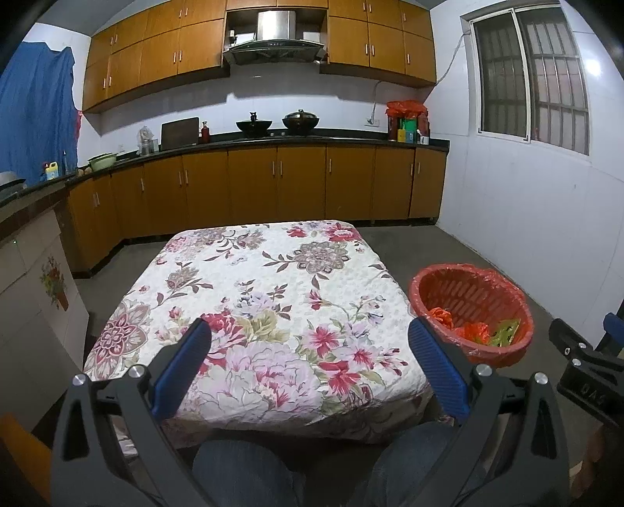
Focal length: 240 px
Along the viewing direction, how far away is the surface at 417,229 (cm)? 210.6 cm from the camera.
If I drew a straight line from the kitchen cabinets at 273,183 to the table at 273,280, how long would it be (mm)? Around 1485 mm.
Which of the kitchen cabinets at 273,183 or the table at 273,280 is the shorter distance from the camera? the table
